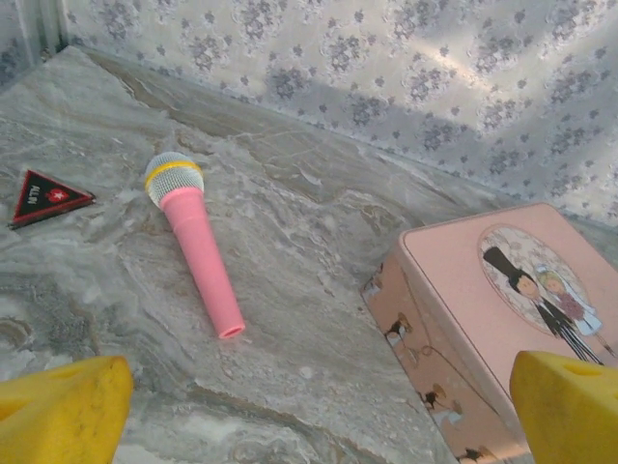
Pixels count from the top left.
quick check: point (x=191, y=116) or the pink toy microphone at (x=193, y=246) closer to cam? It looks like the pink toy microphone at (x=193, y=246) is nearer.
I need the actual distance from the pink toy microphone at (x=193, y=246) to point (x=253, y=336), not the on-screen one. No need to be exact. I get 9 cm.
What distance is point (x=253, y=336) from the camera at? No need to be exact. Estimated at 31 cm.
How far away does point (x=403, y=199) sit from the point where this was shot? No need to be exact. Its depth is about 49 cm.
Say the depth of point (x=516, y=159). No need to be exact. 58 cm, roughly.
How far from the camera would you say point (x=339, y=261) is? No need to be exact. Estimated at 39 cm.
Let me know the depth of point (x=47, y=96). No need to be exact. Roughly 41 cm.
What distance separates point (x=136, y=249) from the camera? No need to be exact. About 33 cm.
